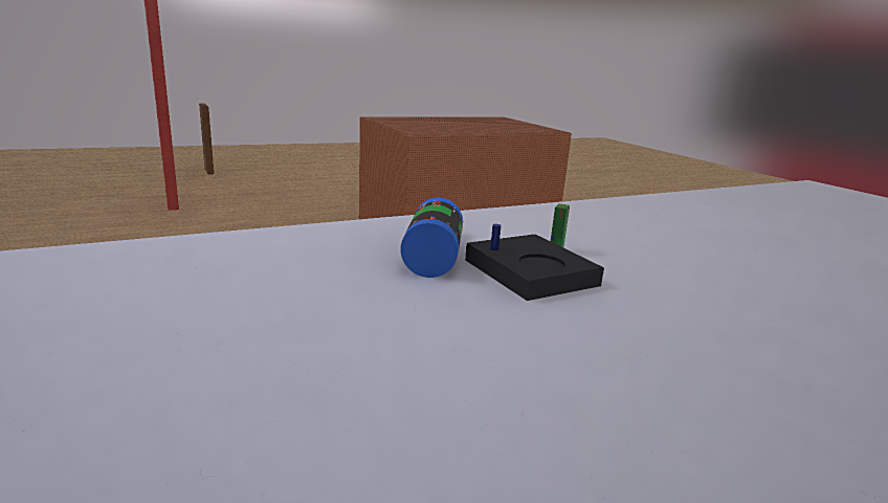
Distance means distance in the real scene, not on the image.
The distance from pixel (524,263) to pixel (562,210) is 10.0 cm.
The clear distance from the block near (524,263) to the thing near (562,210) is 1.3 cm.
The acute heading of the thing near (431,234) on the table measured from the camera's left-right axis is 85 deg.
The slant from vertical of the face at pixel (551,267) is 84 deg.
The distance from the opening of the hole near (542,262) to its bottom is 0.4 cm.
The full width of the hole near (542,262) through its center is 4.6 cm.
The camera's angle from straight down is 70 deg.
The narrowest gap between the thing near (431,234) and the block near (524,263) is 0.7 cm.
